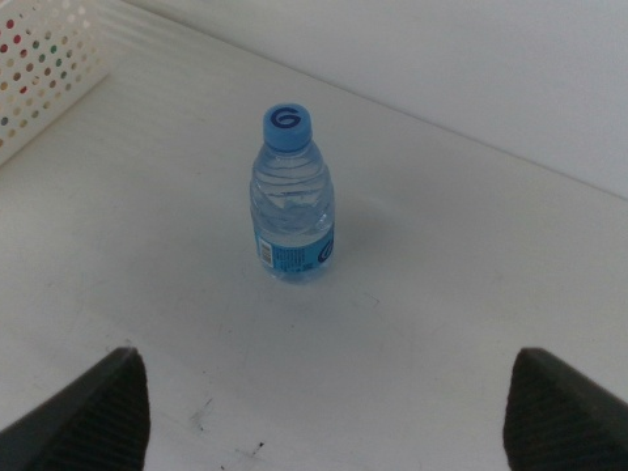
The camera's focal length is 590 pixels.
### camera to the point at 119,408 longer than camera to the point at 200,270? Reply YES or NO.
NO

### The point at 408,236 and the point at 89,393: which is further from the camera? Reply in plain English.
Measured from the camera, the farther of the point at 408,236 and the point at 89,393 is the point at 408,236.

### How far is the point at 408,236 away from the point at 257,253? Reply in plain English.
As the crow flies, the point at 408,236 to the point at 257,253 is 0.134 m.

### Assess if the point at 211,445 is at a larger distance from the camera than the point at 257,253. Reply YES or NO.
NO

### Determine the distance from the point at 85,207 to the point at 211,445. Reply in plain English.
The segment joining the point at 85,207 and the point at 211,445 has a length of 0.252 m.

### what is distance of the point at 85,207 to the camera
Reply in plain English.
The point at 85,207 has a depth from the camera of 0.537 m.

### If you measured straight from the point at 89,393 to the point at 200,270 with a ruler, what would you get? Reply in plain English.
The distance separating the point at 89,393 and the point at 200,270 is roughly 0.410 m.

